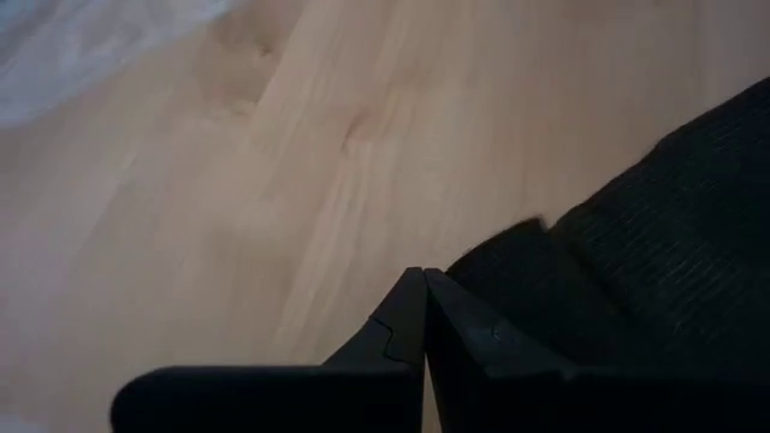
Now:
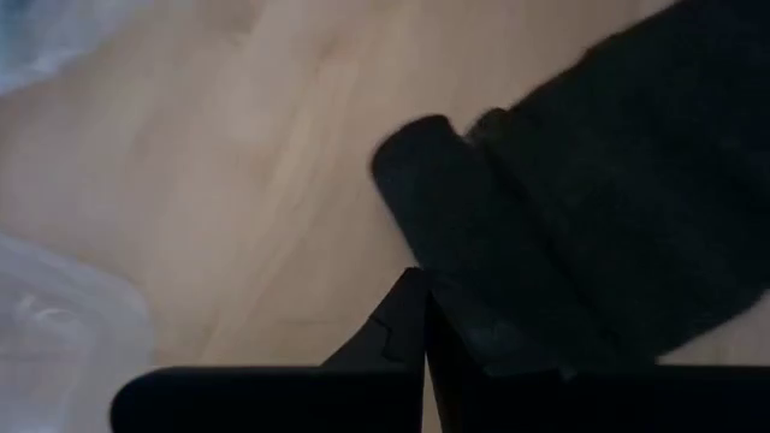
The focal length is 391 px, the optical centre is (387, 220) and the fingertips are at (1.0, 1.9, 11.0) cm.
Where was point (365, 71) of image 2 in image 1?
[404, 153]
